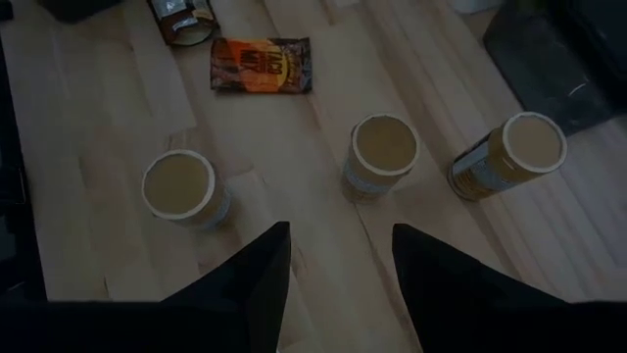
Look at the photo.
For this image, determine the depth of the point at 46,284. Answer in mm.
approximately 322 mm

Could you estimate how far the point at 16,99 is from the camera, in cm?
approximately 38.0 cm

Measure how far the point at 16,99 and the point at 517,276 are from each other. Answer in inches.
approximately 24.5 in

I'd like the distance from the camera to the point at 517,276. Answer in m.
approximately 0.353 m

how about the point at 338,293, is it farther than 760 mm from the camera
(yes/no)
no

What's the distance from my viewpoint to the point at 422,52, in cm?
approximately 43.1 cm

